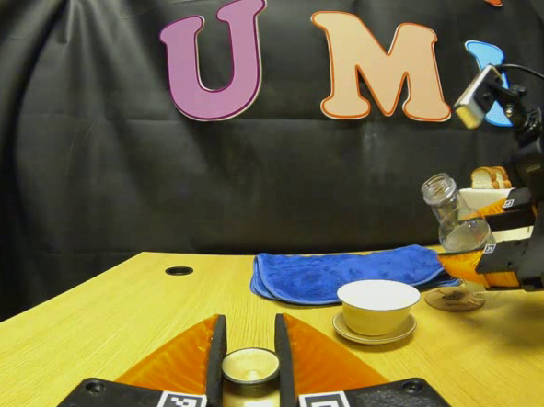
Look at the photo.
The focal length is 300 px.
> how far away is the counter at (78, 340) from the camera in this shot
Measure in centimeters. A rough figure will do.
22 centimeters.
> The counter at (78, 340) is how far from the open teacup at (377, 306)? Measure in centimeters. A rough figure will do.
30 centimeters.
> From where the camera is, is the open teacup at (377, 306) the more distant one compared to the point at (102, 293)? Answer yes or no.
No.
